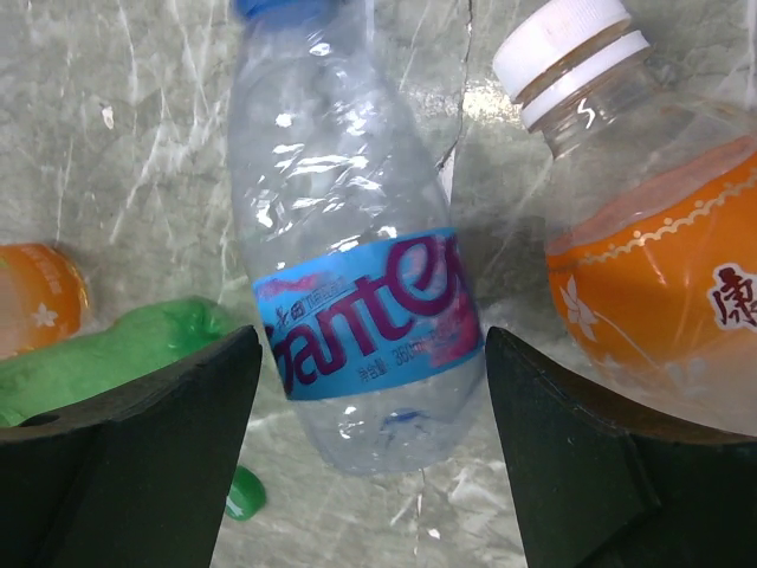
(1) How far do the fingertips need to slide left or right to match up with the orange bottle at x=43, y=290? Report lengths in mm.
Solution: 187 millimeters left.
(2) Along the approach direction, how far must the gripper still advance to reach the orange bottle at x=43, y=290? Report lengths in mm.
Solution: 78 millimeters.
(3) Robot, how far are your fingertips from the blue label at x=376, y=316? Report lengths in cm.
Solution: 2 centimeters.
